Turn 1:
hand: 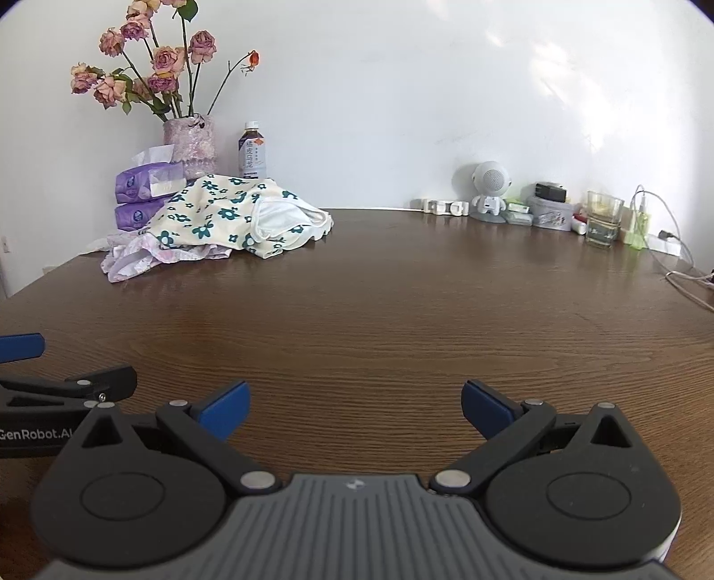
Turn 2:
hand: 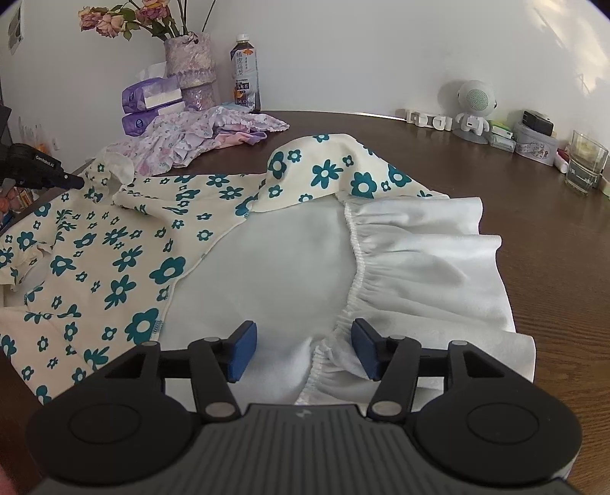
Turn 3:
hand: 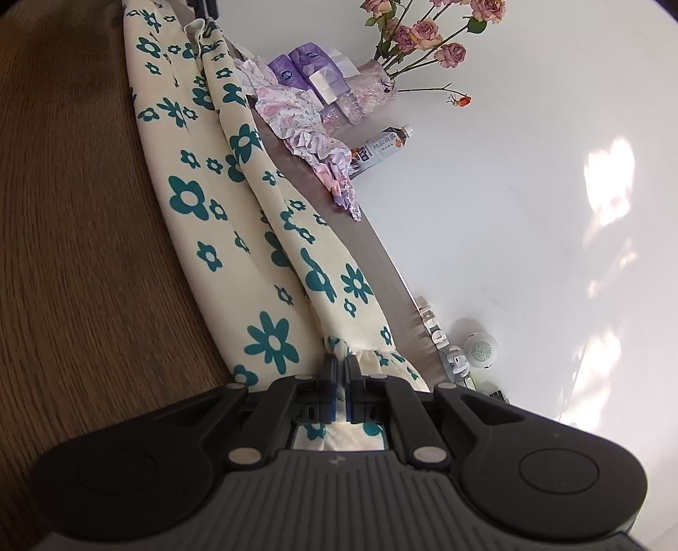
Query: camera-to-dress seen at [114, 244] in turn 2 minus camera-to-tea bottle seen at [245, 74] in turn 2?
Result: Depth difference is -0.316 meters.
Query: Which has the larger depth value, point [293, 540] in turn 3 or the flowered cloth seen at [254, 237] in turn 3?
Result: Farther: the flowered cloth seen at [254, 237] in turn 3
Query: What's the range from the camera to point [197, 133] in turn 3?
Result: About 0.172 meters.
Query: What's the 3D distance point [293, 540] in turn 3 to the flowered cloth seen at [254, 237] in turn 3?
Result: Around 0.156 meters.
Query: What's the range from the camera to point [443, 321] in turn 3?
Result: Its depth is about 0.726 meters.
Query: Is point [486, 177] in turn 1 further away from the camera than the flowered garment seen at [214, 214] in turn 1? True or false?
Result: true
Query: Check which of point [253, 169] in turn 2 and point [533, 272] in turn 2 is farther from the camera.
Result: Looks like point [253, 169] in turn 2.
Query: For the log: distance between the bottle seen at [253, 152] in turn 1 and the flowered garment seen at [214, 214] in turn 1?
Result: That's roughly 0.279 meters.
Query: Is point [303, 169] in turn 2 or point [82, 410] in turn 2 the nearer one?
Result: Going with point [82, 410] in turn 2.
